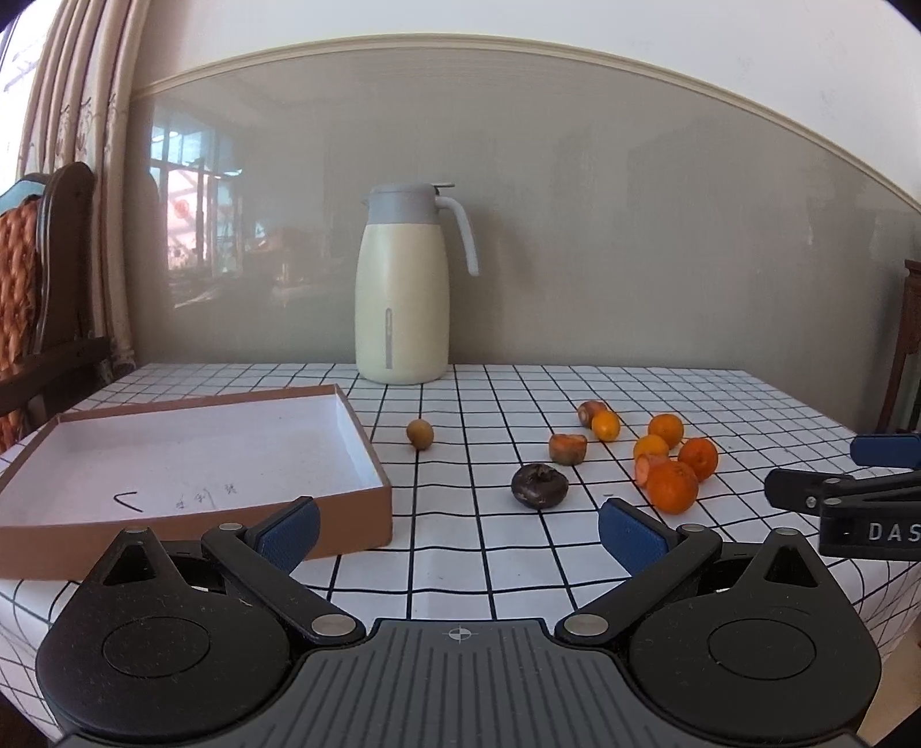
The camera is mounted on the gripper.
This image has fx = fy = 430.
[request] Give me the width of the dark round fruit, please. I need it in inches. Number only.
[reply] 1.6
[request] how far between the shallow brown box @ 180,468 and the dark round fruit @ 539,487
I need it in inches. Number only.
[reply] 12.5
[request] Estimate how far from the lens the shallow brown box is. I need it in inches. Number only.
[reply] 13.2
